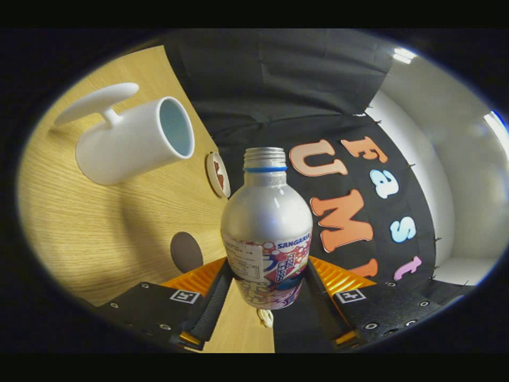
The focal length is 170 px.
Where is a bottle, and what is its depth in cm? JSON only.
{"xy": [267, 222], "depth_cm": 9.9}
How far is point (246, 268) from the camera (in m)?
0.110
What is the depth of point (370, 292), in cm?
6.9
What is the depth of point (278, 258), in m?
0.104
